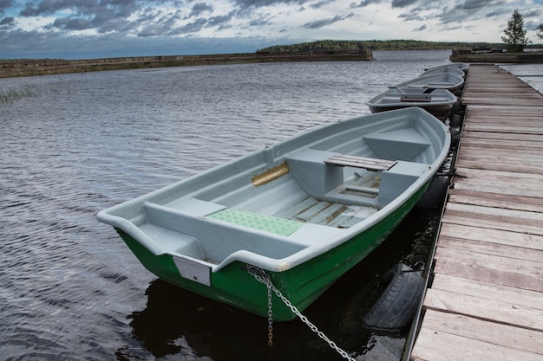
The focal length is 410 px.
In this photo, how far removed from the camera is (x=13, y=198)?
8547mm

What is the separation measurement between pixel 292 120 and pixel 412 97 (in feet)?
18.6

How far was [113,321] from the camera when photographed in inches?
183

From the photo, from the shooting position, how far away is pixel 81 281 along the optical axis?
17.9 feet

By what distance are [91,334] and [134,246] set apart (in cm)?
120

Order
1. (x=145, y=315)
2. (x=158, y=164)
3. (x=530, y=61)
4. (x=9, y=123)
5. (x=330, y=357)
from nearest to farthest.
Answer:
1. (x=330, y=357)
2. (x=145, y=315)
3. (x=158, y=164)
4. (x=9, y=123)
5. (x=530, y=61)

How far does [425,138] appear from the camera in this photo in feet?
26.6

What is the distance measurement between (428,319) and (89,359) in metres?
3.23

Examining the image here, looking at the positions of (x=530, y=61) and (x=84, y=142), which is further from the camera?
(x=530, y=61)

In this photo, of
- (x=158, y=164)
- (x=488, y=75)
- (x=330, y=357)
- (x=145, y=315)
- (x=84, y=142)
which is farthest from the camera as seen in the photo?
(x=488, y=75)

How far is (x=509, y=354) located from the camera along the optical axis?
2.65m

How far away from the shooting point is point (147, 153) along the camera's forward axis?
11977mm

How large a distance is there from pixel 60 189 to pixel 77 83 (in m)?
33.2

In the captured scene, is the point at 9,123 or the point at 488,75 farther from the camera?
the point at 488,75

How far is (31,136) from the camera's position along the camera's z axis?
14852mm

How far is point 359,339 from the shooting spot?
13.7 feet

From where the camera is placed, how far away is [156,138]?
14.0 m

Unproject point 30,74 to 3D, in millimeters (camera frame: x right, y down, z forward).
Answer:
(-28437, -12605, 48281)

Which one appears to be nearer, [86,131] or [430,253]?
[430,253]

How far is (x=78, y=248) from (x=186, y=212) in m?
2.99

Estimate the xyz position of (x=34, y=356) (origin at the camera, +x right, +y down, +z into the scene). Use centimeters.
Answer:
(-239, 177, 411)

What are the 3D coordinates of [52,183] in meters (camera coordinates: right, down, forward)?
(-5.05, 0.08, 9.42)

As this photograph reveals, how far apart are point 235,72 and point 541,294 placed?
49.9m
